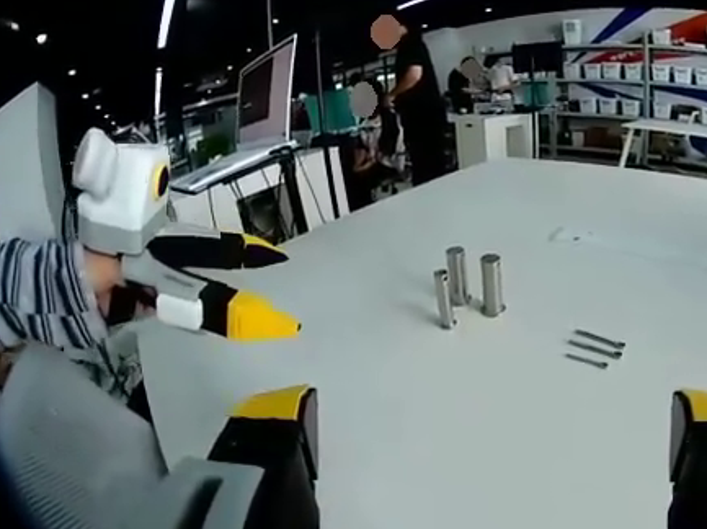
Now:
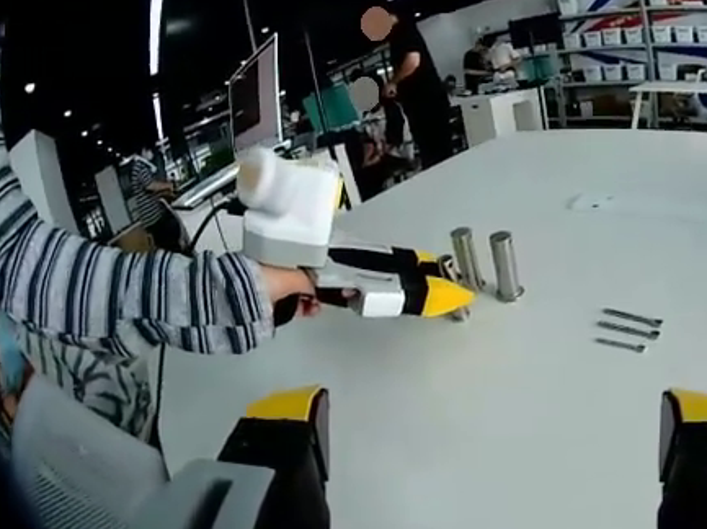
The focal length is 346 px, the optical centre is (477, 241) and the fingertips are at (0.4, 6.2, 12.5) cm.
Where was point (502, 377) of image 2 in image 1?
[483, 380]
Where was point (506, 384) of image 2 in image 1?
[487, 385]
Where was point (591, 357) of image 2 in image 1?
[562, 372]
